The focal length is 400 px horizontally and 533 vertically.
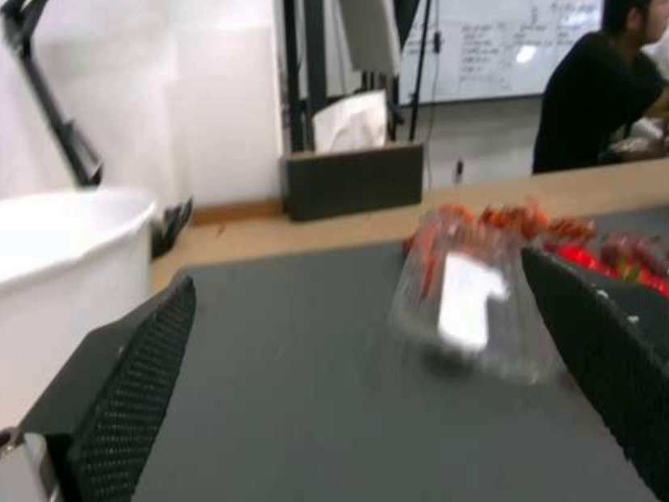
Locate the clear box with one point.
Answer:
[469,309]

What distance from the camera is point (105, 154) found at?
2.121 feet

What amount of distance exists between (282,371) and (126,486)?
21.2cm

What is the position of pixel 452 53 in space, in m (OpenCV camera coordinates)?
(0.772, -0.965, 2.582)

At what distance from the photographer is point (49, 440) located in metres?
0.07

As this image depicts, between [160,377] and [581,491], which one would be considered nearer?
[160,377]

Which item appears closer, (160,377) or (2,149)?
(160,377)

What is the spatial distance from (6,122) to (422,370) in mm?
701

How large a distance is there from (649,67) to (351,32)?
1.27 metres

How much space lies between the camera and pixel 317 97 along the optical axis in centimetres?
81.4

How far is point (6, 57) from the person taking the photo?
584 millimetres

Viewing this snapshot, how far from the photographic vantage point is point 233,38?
0.59 m

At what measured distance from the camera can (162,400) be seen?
10.0 centimetres

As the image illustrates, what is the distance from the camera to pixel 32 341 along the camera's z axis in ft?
0.72

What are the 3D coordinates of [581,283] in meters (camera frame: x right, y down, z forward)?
(0.059, 0.006, 0.096)

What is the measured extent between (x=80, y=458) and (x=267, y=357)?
9.61 inches

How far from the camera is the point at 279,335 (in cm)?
33.8

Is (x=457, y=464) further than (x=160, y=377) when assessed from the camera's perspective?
Yes
